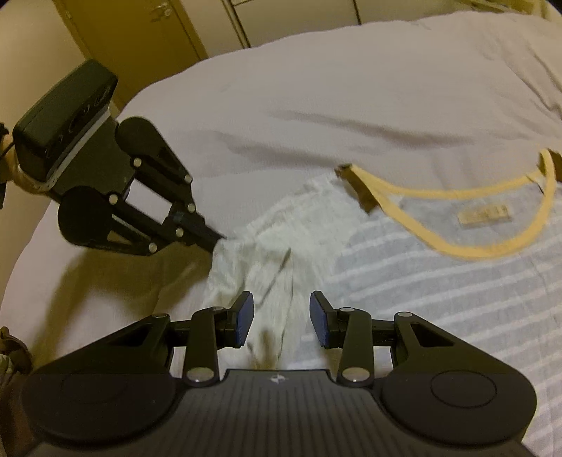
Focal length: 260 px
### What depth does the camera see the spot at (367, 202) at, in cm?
20.1cm

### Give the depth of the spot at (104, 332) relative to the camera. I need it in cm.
21.6cm

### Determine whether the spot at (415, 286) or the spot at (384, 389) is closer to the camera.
The spot at (384, 389)

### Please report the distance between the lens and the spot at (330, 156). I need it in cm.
24.5cm

